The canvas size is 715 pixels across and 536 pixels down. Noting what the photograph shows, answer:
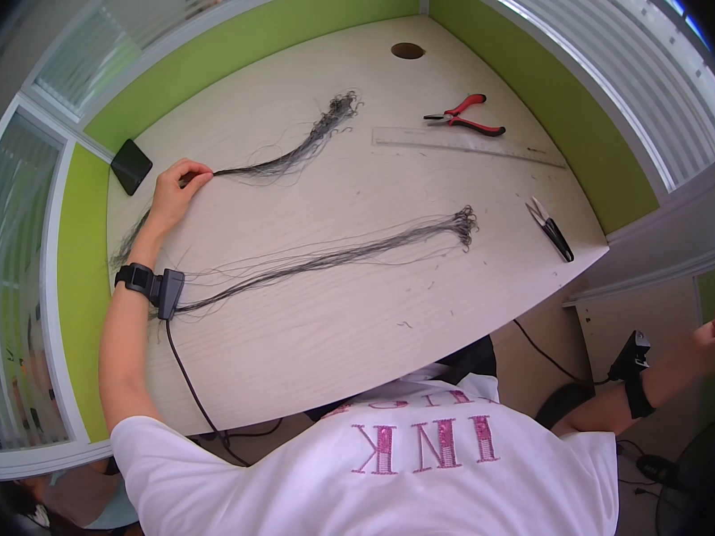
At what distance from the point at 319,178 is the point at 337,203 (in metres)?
0.04

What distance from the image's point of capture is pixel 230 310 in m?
0.32

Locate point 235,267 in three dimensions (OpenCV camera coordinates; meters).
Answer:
(-0.157, 0.000, 0.330)

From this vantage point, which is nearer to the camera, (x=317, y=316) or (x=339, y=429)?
(x=339, y=429)

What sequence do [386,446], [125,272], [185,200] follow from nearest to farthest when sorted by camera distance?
[386,446] → [125,272] → [185,200]

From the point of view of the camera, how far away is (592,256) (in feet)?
0.95

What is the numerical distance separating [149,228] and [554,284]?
535mm

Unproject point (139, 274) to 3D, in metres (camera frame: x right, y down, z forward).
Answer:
(-0.271, 0.010, 0.263)

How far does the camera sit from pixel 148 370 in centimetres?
31.1

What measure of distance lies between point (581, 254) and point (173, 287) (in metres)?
0.56

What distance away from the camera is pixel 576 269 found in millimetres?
290

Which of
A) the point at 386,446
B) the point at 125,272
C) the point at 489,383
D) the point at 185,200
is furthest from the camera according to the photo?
the point at 489,383

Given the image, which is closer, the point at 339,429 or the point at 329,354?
the point at 339,429

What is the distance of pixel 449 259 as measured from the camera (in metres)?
0.31

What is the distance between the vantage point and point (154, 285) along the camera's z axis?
0.29m

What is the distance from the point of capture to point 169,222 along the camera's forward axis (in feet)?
1.00

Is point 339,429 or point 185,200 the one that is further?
point 185,200

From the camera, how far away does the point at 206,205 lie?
348 millimetres

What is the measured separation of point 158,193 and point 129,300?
0.15m

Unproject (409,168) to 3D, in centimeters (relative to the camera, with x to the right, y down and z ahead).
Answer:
(6.7, -12.8, 33.4)

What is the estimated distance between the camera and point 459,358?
455mm

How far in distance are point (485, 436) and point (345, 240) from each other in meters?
0.26

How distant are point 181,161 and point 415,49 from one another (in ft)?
1.46
